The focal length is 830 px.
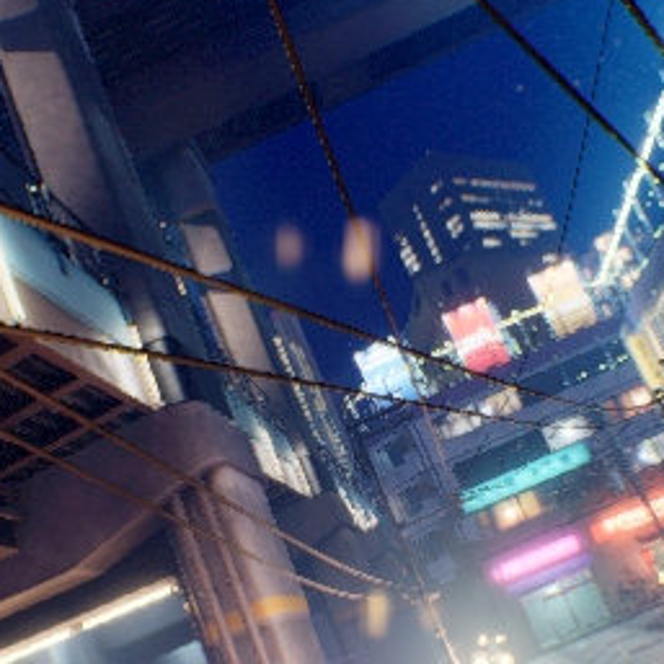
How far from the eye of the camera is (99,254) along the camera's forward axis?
17.8 m

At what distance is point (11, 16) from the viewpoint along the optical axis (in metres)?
20.6

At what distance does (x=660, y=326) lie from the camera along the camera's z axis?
34.1 metres

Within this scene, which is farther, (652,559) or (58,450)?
(652,559)

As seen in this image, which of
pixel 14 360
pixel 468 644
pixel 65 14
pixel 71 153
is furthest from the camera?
pixel 468 644

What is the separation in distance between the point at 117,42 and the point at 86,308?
61.7ft

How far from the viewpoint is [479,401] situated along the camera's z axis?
48767 millimetres

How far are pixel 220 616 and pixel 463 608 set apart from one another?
33.4 metres

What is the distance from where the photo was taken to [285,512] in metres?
29.2

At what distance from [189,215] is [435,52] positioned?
13275 millimetres

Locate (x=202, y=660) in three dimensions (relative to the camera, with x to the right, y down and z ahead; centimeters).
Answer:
(-602, 1549, 3703)

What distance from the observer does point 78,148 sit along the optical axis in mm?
19175

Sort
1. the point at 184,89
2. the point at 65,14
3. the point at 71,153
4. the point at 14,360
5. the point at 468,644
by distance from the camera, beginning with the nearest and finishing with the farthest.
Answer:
the point at 14,360
the point at 71,153
the point at 65,14
the point at 184,89
the point at 468,644

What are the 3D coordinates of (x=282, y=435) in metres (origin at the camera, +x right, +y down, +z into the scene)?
(-1.75, 3.98, 30.10)

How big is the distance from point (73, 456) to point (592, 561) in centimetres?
3498

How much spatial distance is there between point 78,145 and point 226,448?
7562 millimetres

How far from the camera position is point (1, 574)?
51.8 ft

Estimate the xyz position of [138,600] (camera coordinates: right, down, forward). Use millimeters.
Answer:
(-4173, 5894, 17377)

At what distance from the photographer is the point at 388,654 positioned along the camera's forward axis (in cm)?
2754

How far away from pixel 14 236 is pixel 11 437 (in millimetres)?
10035

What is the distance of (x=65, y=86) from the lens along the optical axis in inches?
778

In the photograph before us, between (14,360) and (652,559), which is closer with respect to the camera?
(14,360)

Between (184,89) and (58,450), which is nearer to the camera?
(58,450)
